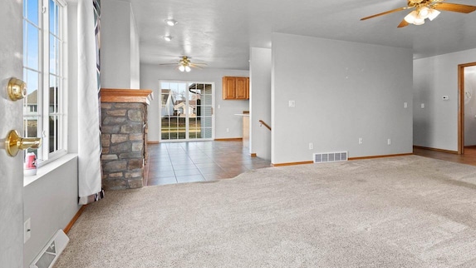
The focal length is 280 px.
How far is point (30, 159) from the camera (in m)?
1.85
